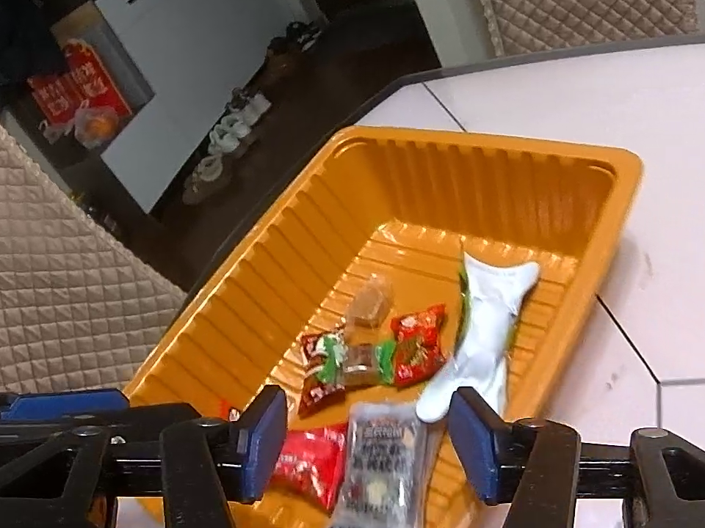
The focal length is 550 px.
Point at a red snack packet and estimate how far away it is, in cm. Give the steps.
Position in the image: (420, 356)
Edge pixels: (417, 312), (420, 381)
Apparent span = √((420 - 417)² + (381 - 312)²) = 69 px
True span ≈ 3.9 cm
Depth = focal length × true span / apparent span = 550 × 3.9 / 69 = 31.1 cm
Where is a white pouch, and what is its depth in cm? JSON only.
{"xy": [498, 290], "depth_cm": 29.9}
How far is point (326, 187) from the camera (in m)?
0.372
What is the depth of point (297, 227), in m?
0.359
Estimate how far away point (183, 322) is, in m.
0.316
